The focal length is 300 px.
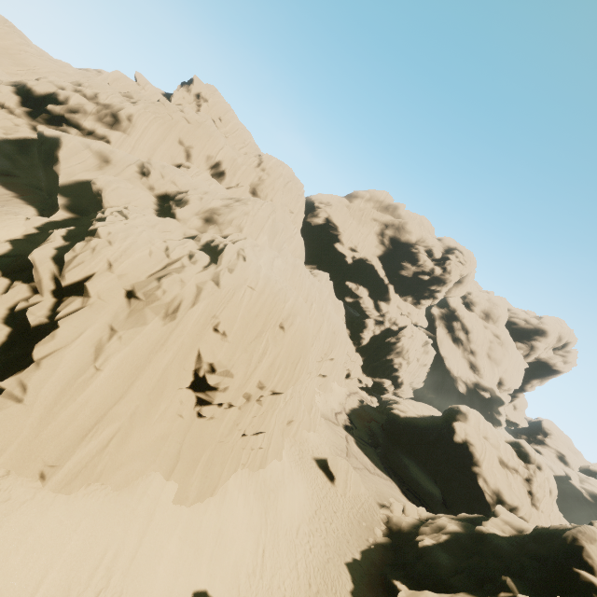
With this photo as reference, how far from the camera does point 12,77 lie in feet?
125

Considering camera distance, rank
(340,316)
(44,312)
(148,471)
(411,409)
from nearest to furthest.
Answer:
(148,471), (44,312), (411,409), (340,316)

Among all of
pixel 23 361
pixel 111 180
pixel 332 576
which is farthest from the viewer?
pixel 111 180

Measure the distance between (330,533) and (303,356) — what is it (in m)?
12.6

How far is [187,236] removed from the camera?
20.4 m

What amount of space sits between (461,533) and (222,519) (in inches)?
713

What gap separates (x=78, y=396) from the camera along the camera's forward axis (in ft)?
34.1

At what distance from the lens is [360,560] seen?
1909cm

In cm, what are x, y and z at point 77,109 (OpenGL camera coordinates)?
(-2313, 1981, -3130)

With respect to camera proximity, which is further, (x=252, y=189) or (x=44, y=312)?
(x=252, y=189)

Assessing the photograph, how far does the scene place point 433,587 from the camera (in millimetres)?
16484

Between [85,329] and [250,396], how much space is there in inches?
314

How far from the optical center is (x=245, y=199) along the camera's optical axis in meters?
26.1

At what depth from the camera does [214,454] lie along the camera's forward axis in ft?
47.0

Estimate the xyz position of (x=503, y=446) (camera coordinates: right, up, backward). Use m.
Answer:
(23.79, -17.18, -34.69)

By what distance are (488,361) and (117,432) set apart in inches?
3241

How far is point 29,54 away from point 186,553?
206 feet

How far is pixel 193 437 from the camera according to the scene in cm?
1373

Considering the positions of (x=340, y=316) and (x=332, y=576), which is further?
(x=340, y=316)

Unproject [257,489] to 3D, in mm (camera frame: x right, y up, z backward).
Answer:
(-2441, -11473, -17953)

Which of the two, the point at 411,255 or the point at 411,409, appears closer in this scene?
the point at 411,409

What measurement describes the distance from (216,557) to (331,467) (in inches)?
589

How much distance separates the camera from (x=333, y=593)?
1571 centimetres
